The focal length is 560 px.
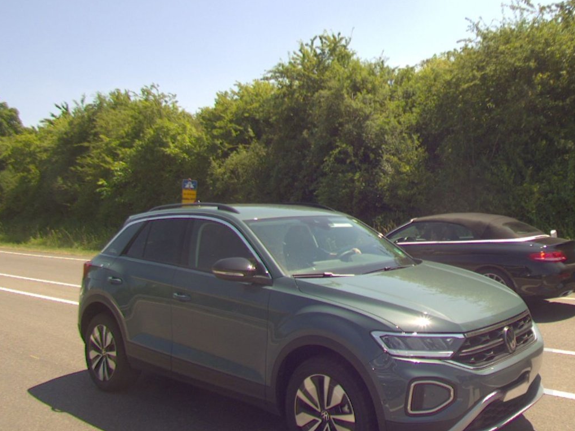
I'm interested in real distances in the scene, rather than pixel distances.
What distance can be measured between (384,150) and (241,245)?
12.4m

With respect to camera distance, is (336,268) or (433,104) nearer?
(336,268)

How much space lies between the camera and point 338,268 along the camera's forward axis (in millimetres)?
4980

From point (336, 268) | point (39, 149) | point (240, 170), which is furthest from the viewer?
point (39, 149)

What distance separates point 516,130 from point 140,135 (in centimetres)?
1806

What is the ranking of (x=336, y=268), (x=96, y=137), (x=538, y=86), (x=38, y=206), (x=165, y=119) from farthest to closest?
(x=38, y=206) → (x=96, y=137) → (x=165, y=119) → (x=538, y=86) → (x=336, y=268)

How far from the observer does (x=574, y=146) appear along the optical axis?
12974 mm

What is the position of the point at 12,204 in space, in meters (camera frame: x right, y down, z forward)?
(-20.32, -0.82, 46.09)

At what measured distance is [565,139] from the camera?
507 inches

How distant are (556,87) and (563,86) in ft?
2.77

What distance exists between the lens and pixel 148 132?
26803mm

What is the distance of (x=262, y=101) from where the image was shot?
25.0m

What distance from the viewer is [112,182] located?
29.2m

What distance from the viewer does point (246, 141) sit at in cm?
2520

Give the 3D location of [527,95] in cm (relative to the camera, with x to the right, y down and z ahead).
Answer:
(664, -326, 1480)

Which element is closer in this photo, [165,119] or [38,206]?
[165,119]

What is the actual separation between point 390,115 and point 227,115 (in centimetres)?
934

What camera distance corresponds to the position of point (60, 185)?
119 ft

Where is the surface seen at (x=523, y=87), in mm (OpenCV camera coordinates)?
(6247, -3292, 14125)

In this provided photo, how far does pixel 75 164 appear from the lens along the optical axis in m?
38.3

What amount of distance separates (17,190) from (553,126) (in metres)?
39.7

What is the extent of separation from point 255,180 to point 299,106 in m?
3.41

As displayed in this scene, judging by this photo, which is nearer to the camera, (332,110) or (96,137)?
(332,110)
